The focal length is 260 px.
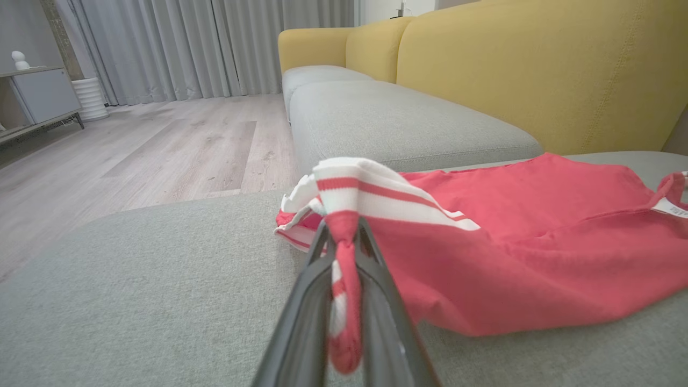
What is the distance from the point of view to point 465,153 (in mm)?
553

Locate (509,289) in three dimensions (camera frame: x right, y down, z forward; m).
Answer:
(0.088, 0.045, 0.136)

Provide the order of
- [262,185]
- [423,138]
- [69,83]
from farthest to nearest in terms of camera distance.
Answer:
[69,83] > [262,185] > [423,138]

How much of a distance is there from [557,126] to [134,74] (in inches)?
151.92

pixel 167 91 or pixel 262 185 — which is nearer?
pixel 262 185

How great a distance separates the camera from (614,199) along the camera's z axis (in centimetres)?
26.1

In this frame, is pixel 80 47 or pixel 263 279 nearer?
pixel 263 279

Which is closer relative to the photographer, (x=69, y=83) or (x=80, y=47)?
(x=69, y=83)

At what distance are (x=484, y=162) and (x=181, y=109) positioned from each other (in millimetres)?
2947

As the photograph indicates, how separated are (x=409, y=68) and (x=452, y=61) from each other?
383mm

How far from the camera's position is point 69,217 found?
97.0 centimetres

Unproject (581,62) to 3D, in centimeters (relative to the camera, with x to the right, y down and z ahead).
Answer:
(51.9, -31.2, 54.4)

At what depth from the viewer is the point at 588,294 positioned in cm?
16.2

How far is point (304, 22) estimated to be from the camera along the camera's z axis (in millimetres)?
3005

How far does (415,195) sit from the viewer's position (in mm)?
120

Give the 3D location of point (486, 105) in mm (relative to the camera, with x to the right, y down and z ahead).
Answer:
(457, -319, 829)

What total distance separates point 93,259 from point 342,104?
734 millimetres

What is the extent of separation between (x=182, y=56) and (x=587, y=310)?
3.79 meters

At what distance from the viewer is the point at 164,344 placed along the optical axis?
16.1 cm

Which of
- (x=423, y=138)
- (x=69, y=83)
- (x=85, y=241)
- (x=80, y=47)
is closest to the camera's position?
(x=85, y=241)

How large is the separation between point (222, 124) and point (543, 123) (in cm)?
204.8

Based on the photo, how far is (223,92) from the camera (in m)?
3.16

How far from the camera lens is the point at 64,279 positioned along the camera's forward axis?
0.723ft
